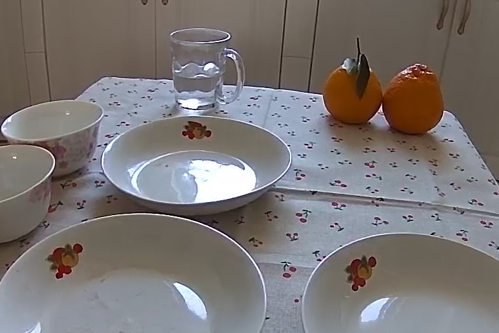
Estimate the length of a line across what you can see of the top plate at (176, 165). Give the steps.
Actual size ≈ 17.9 cm
Edges: (102, 166), (289, 166)
Size in the image = 289 − 102 = 187 px
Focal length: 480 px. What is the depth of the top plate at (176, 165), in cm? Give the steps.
Depth = focal length × actual size ÷ size in the image = 480 × 17.9 ÷ 187 = 45.9 cm
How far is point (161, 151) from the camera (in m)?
0.495
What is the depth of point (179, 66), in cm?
58.1
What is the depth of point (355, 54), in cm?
130.6
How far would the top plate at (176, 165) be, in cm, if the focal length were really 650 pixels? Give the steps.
Depth = focal length × actual size ÷ size in the image = 650 × 17.9 ÷ 187 = 62.2 cm
